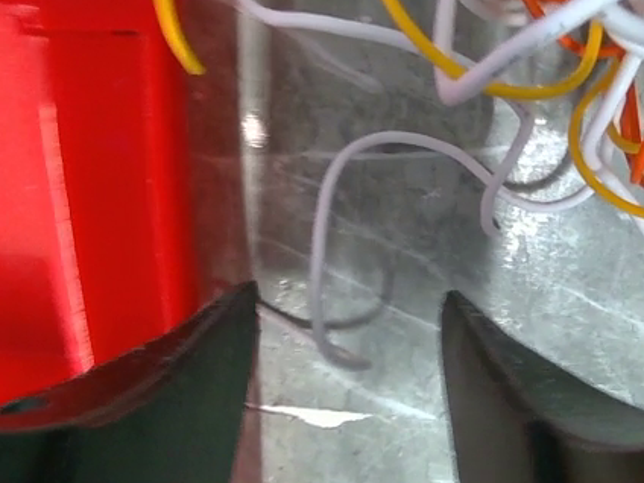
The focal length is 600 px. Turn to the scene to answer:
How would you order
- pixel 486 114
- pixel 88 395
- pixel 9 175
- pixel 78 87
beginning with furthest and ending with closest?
pixel 9 175 > pixel 486 114 > pixel 78 87 > pixel 88 395

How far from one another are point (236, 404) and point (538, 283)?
8.3 centimetres

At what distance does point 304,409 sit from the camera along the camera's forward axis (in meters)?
0.180

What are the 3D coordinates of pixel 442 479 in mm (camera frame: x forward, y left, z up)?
(183, -38, -74)

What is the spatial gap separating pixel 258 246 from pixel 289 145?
0.097 feet

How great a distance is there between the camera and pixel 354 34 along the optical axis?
0.136m

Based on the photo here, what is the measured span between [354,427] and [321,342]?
31 millimetres

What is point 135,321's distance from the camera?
0.418 feet

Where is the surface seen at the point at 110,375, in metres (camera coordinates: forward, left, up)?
(0.091, 0.031, -0.020)

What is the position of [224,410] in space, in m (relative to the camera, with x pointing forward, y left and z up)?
(0.115, 0.018, -0.032)

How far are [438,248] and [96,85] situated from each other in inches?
3.49

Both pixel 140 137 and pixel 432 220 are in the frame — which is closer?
pixel 140 137

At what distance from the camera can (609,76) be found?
4.87 inches

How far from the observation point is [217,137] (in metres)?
0.151

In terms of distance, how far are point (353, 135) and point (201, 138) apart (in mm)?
38

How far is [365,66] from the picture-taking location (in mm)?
138

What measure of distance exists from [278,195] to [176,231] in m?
0.034

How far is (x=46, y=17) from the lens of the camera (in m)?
0.099

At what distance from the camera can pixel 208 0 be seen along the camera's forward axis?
0.453 ft

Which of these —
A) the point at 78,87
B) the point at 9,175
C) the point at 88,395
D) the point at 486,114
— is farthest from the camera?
the point at 9,175

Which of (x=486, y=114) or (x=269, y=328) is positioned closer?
(x=486, y=114)

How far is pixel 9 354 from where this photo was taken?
0.184m

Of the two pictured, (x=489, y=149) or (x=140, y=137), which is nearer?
(x=140, y=137)
